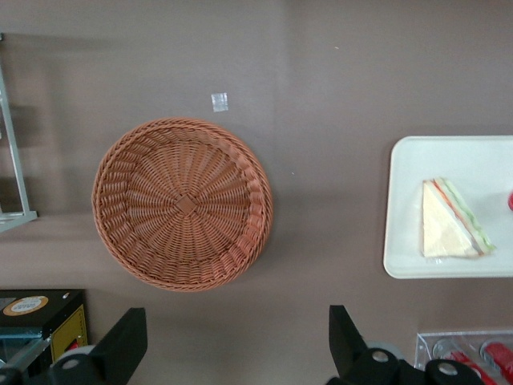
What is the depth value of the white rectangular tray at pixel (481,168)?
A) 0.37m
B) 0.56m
B
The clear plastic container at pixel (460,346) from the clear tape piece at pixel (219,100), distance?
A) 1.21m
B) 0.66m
B
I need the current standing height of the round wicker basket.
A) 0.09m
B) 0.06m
B
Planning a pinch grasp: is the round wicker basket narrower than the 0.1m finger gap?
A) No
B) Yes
A
